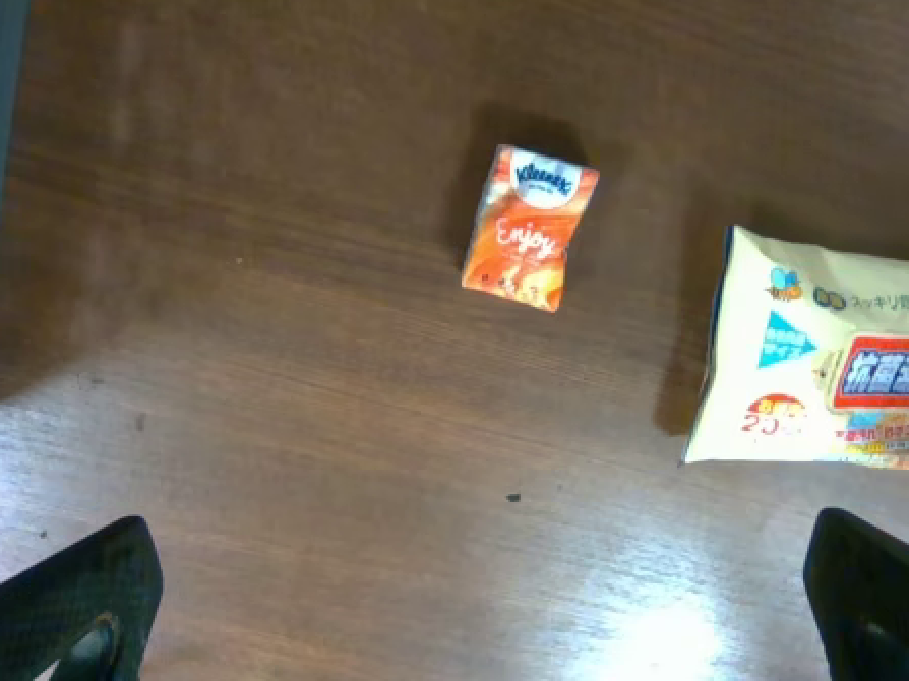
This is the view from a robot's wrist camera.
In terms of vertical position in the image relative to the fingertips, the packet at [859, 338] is further up.
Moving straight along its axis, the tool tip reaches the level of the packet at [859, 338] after 0.235 m.
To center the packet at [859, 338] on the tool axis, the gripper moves 0.195 m to the right and 0.091 m down.
